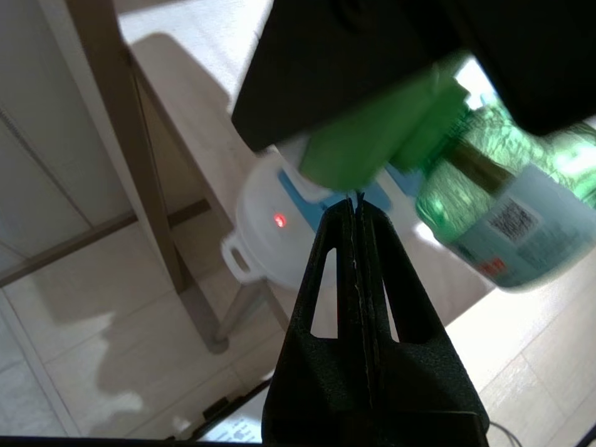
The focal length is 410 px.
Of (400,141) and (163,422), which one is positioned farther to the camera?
(163,422)

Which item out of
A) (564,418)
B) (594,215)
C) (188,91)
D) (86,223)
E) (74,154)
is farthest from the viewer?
(564,418)

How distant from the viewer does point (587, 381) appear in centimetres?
105.9

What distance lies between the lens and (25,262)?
71.4 cm

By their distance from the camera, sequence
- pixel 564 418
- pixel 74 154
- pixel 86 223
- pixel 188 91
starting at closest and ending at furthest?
pixel 188 91
pixel 74 154
pixel 86 223
pixel 564 418

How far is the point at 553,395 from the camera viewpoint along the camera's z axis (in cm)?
102.2

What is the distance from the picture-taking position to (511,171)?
100 mm

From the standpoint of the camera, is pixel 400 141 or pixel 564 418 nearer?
pixel 400 141

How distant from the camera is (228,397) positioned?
834 millimetres

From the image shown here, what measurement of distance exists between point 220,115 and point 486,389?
1.053 metres

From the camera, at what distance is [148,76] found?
196mm

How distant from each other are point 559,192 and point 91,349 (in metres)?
0.862

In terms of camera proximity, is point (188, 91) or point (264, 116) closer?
point (264, 116)

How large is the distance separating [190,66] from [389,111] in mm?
138

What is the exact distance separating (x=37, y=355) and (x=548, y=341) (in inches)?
47.86

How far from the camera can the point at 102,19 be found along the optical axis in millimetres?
191

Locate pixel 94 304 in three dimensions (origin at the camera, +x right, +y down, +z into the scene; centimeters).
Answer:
(-40.1, 16.0, 80.4)

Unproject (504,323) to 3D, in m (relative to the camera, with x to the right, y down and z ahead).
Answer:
(0.554, 0.268, 1.044)

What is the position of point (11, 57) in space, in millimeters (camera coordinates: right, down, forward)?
(-259, -150, 373)

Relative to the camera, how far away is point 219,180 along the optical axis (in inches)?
7.75

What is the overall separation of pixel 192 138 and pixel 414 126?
0.390 ft

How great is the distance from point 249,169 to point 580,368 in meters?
1.255

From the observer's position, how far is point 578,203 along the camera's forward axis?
96mm
